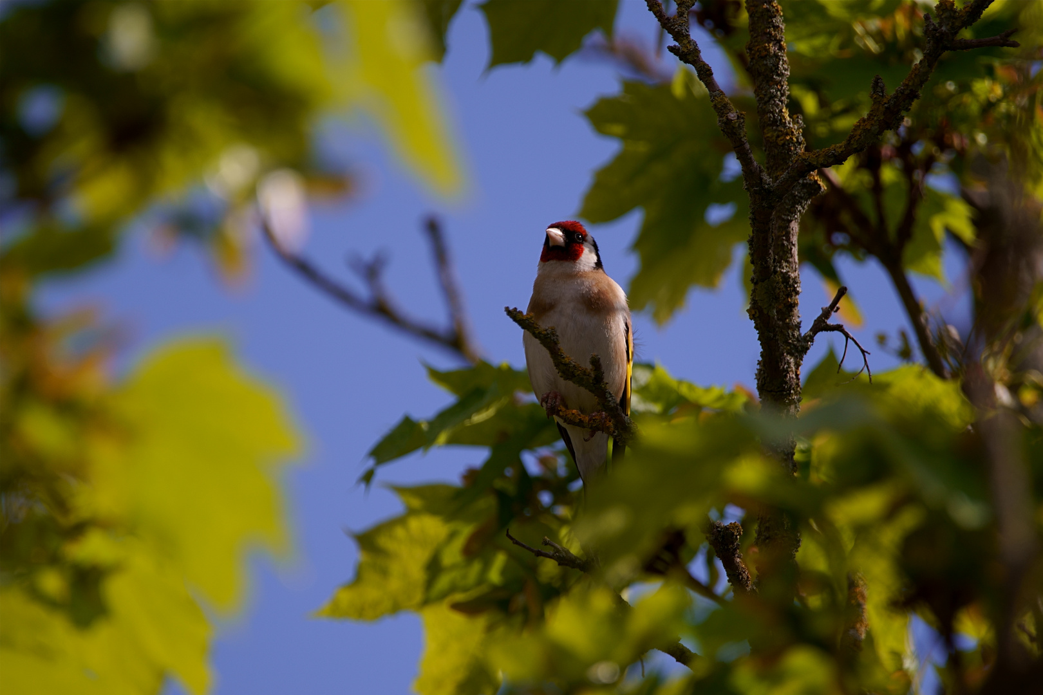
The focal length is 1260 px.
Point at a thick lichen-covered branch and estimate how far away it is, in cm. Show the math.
Location: (581, 379)
Endpoints: (509, 306), (627, 442)
Span in pixels = √((627 − 509)² + (442 − 306)²) = 180 px
Real span ≈ 7.4 cm
Distance from the camera = focal length × real span ÷ span in pixels = 1260 × 7.4 ÷ 180 = 51.8 cm
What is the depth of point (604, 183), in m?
0.65
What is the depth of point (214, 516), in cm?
34.2
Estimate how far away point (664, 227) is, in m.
0.67
